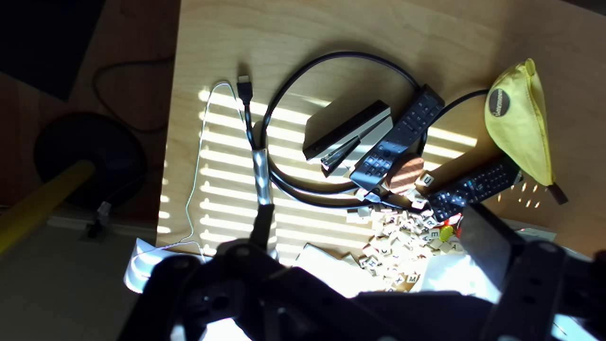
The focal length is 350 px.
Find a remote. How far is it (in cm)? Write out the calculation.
Pixel: (373, 166)
Opposite edges: (358, 184), (436, 94)
Span in pixels = sqrt((436 - 358)^2 + (184 - 94)^2) = 119 px
True span ≈ 17.6 cm
Distance = focal length * true span / span in pixels = 350 * 17.6 / 119 = 51.8 cm
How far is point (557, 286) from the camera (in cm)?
9.0
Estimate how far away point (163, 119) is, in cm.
120.5
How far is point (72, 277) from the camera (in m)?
1.007
